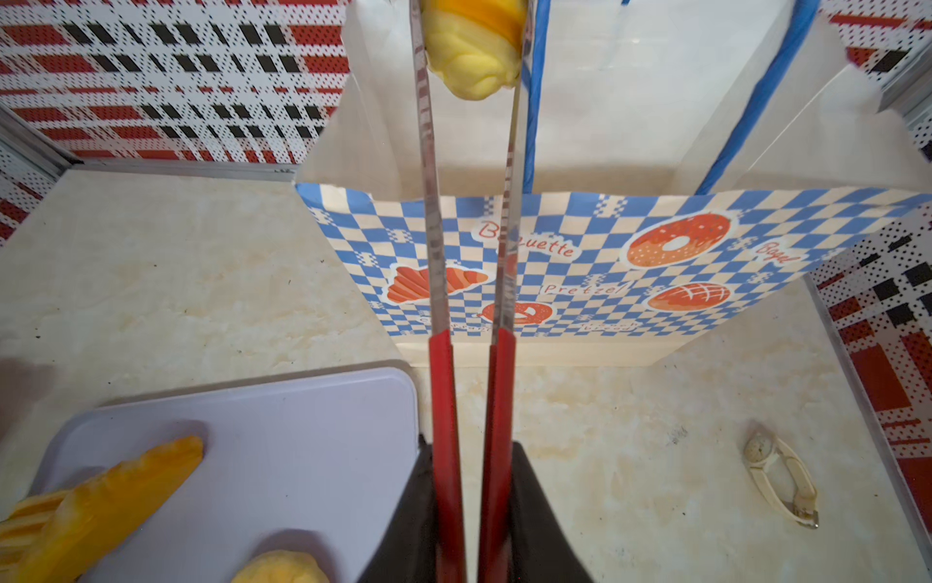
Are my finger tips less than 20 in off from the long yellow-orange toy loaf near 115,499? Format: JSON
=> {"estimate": true}
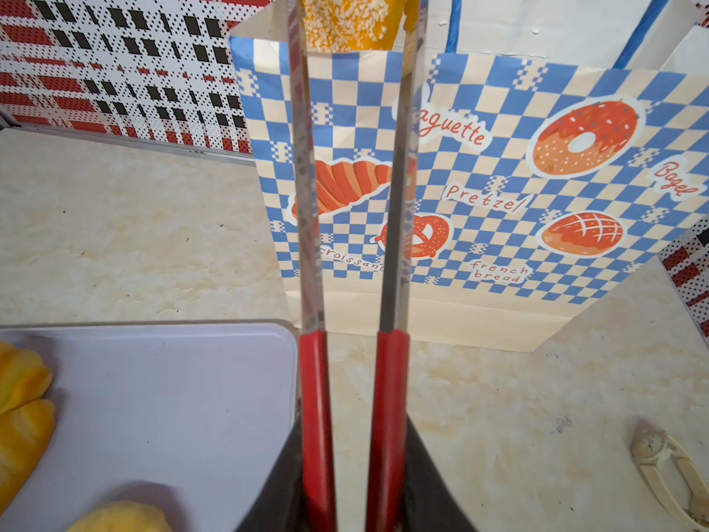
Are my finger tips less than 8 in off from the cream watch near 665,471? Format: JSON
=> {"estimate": false}
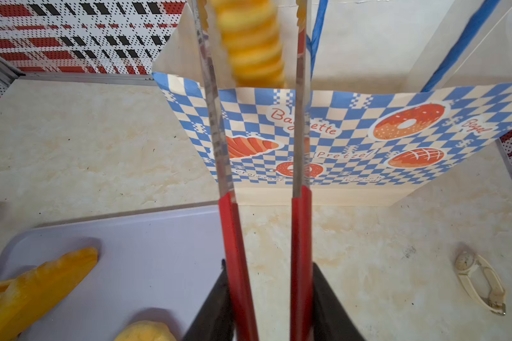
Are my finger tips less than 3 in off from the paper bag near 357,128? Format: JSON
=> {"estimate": false}
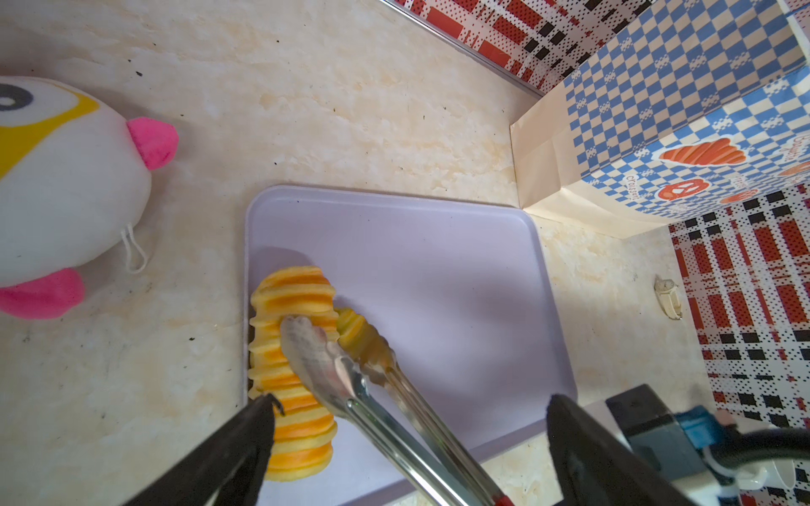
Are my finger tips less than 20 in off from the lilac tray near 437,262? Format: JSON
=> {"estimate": true}
